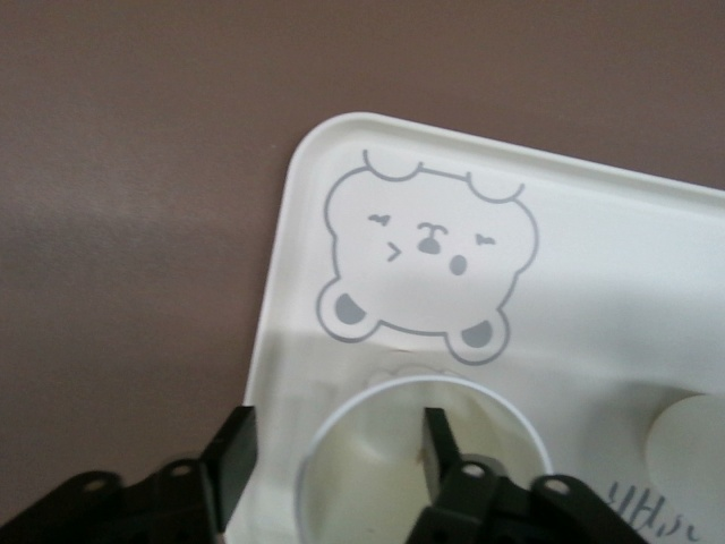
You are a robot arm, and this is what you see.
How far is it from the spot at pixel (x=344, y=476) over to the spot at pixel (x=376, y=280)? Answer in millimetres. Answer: ~87 millimetres
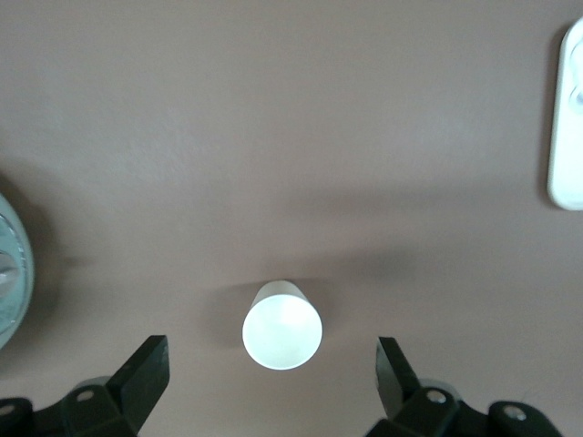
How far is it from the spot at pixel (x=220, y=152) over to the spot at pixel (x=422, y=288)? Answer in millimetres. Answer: ~290 millimetres
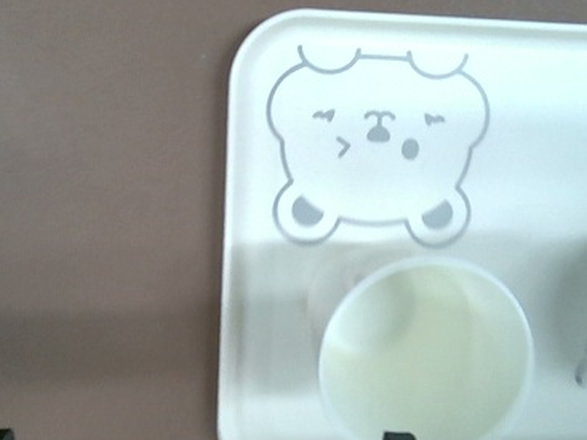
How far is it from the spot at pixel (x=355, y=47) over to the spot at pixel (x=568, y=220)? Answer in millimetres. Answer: ~132 millimetres
